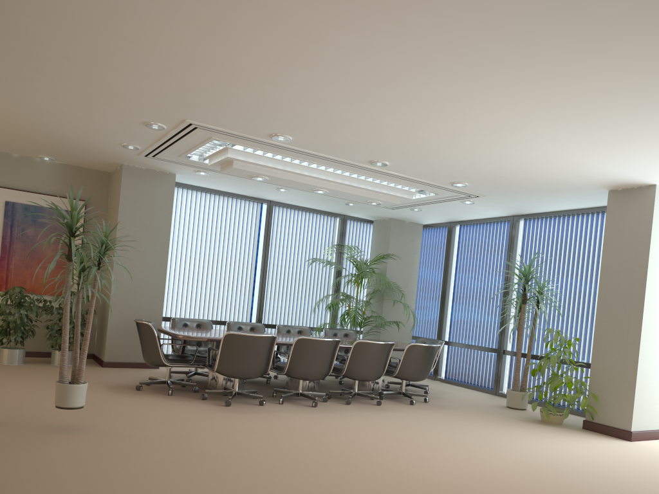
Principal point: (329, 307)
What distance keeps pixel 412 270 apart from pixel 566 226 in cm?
328

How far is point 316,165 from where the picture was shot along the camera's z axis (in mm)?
7525

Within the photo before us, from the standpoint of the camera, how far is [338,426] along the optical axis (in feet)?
19.5

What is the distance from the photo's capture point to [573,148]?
5.64 meters

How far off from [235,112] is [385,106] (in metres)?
1.52

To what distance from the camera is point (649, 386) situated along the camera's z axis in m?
6.84

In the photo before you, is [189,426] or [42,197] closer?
[189,426]

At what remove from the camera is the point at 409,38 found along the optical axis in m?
3.68

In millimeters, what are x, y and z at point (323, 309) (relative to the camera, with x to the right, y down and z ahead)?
(-121, 47, 11218)

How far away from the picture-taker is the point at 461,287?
10.7 metres

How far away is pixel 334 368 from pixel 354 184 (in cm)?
258

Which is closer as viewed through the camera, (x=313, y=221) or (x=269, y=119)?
(x=269, y=119)

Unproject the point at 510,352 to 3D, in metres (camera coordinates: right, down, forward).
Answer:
(3.00, 0.75, 9.39)

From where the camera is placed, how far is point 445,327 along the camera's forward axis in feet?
35.5

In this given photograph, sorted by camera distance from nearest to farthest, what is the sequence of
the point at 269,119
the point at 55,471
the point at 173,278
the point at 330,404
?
the point at 55,471, the point at 269,119, the point at 330,404, the point at 173,278

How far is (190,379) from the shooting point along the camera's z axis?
7.72m

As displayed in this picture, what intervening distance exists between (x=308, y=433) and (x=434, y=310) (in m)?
6.27

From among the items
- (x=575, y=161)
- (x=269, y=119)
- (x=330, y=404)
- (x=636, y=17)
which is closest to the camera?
(x=636, y=17)

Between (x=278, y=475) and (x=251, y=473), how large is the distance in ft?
0.64

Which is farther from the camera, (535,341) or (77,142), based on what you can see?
(535,341)

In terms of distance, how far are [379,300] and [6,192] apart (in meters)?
6.57

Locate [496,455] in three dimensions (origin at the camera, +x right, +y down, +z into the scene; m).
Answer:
(1.58, 1.40, 5.37)

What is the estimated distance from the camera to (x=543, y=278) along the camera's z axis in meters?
9.11
